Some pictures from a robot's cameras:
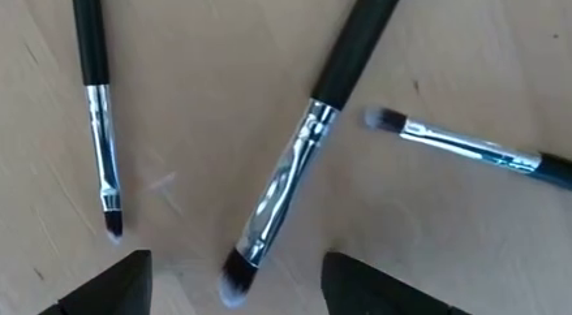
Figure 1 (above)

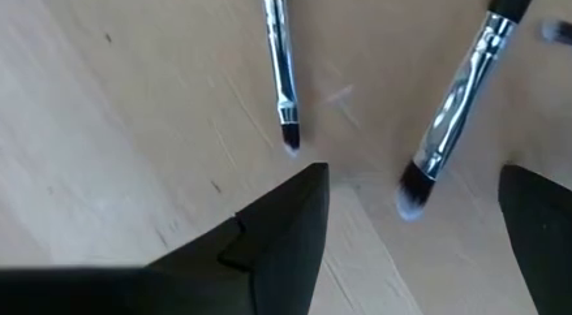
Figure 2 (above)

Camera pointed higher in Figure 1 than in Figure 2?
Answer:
yes
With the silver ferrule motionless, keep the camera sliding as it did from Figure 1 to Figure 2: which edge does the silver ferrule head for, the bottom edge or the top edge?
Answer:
the top edge
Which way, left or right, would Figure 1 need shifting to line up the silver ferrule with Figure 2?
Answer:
right
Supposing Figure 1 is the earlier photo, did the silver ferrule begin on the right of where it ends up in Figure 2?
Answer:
no
